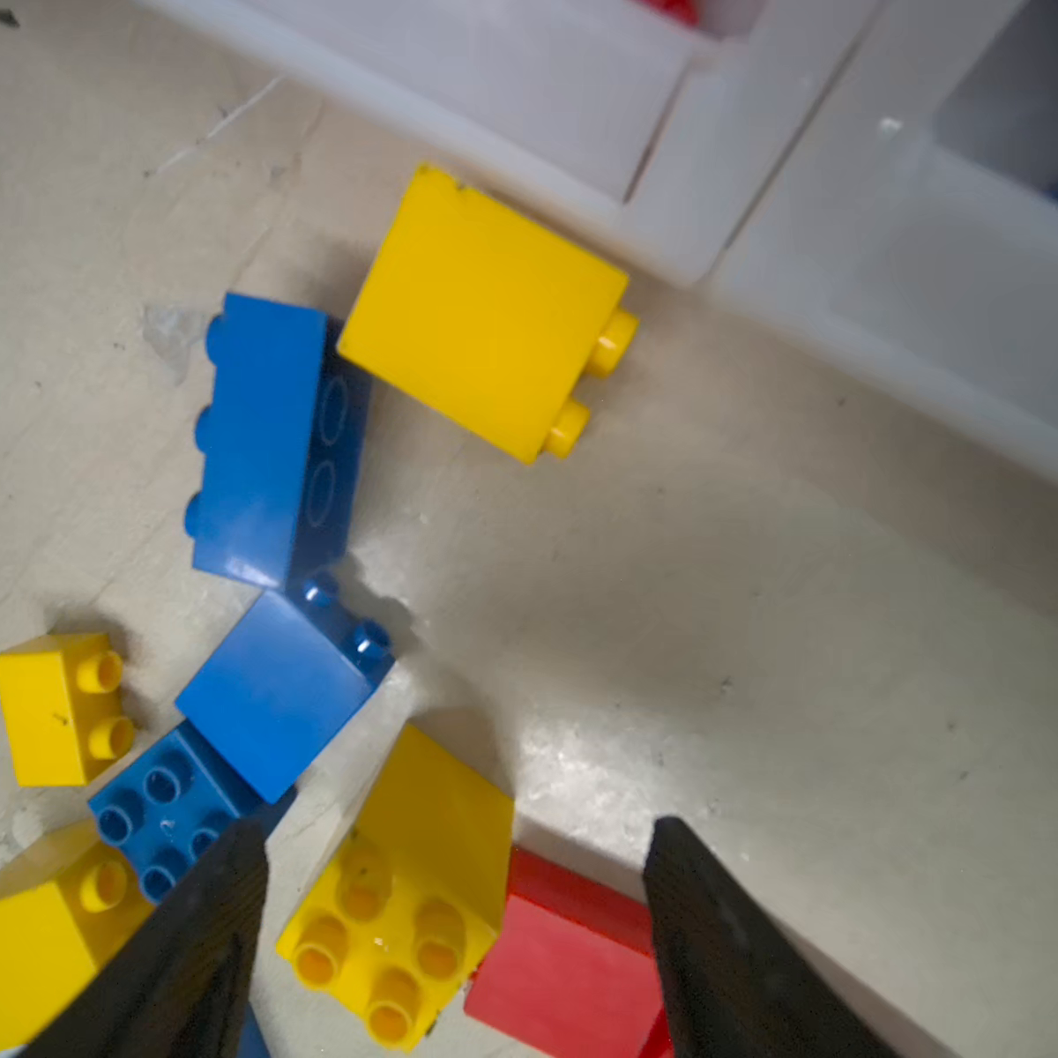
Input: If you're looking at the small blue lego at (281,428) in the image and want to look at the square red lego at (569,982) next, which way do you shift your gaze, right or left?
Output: right
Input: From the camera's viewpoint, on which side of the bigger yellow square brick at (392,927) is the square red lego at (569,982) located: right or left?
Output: right
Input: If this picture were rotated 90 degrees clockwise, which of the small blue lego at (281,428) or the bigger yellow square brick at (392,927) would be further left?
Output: the bigger yellow square brick
